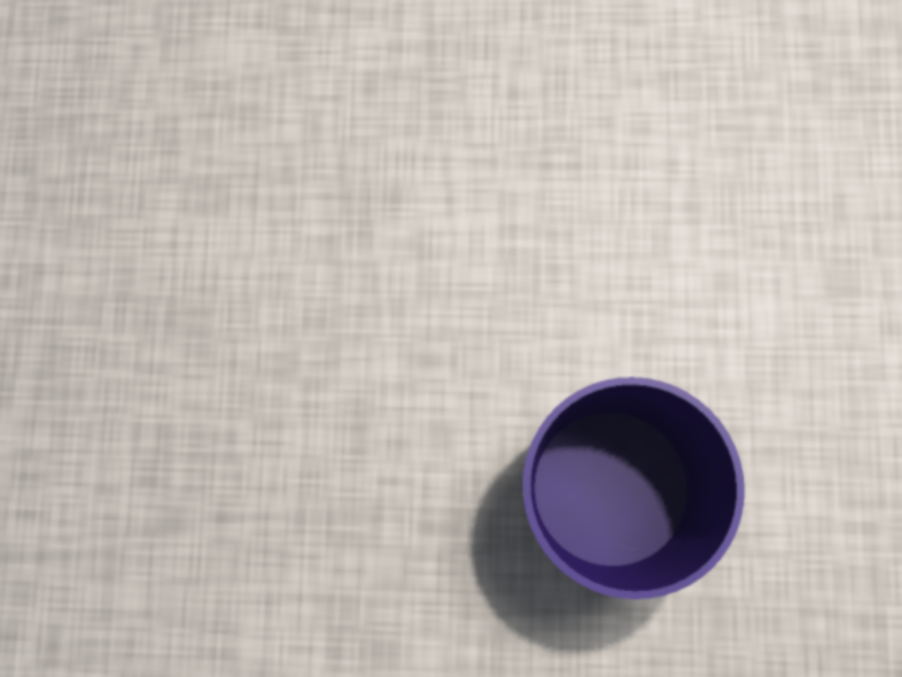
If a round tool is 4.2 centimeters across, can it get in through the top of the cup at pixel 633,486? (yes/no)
yes
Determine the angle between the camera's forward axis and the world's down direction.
~10 deg
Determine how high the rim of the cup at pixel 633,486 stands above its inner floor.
~9.1 centimeters
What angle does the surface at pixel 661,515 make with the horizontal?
~0 deg
